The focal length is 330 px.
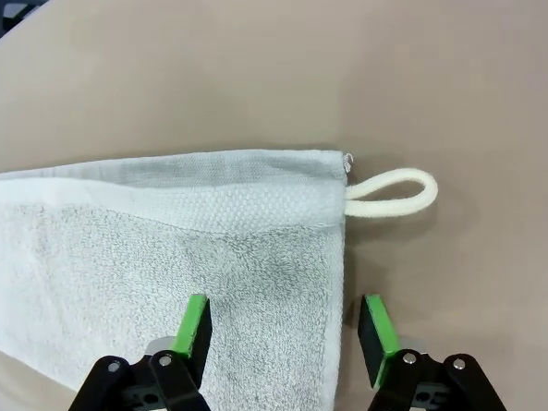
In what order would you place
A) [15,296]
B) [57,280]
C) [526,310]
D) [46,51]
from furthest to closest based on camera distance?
[15,296] > [57,280] > [46,51] > [526,310]

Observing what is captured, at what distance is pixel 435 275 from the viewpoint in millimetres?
137

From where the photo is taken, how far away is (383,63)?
0.13 meters

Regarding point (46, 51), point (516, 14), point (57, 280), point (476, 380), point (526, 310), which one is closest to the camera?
point (476, 380)

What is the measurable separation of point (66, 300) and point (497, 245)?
0.854 feet

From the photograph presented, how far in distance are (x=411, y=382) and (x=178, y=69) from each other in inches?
6.26

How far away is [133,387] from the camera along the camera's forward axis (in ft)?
0.29

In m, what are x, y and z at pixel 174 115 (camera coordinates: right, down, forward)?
(-0.048, -0.044, 0.154)

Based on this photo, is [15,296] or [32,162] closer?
[32,162]

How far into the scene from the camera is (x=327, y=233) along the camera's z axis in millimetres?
140

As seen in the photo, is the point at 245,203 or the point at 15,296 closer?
the point at 245,203

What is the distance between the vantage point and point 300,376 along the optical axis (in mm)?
156

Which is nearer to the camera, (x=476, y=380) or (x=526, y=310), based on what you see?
(x=476, y=380)

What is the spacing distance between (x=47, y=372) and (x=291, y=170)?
27.7 cm

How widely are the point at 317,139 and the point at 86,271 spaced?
0.523 ft

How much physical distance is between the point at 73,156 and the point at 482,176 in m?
0.22

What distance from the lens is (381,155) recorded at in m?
0.13

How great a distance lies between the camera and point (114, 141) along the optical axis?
0.17m

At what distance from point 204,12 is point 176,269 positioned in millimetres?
128

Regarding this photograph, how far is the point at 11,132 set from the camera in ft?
0.62

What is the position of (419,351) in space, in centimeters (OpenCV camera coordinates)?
(4.7, 4.7, 9.5)

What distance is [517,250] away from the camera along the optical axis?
0.408 feet

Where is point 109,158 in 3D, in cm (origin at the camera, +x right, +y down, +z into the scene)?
(-9.1, -2.6, 16.9)
